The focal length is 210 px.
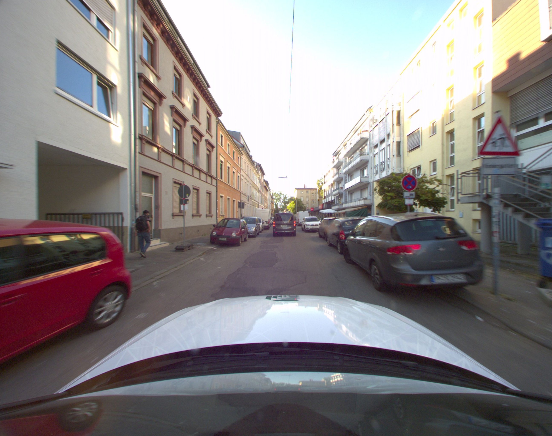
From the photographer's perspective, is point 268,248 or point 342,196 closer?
point 268,248

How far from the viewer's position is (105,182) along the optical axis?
818 centimetres

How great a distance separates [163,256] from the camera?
7.83 m

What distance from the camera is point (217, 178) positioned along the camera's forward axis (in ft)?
61.6

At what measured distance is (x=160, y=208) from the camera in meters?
10.3

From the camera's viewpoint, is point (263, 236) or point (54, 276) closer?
point (54, 276)

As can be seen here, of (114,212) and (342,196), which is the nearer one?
(114,212)

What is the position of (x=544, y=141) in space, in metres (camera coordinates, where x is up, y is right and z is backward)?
(3.37, 11.96, -9.34)

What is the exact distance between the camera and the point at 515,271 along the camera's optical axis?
5.19 m

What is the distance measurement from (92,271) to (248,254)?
601cm

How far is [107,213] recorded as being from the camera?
8194 millimetres

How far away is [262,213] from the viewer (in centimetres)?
2547

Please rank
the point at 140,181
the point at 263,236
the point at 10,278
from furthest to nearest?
the point at 263,236
the point at 140,181
the point at 10,278

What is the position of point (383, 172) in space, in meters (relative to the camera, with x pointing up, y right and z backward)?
(4.35, 10.31, -20.60)

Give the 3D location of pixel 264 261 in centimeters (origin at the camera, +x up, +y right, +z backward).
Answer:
(-154, -53, -719)

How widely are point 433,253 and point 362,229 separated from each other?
6.31 feet

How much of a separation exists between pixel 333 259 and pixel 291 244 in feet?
14.3

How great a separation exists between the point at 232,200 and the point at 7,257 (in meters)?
23.0

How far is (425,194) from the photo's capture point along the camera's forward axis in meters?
9.70

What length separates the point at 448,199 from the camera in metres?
13.5

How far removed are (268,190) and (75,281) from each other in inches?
3052

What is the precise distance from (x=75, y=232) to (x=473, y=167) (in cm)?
1647

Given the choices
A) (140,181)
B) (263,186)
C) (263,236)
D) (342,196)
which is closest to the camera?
(140,181)
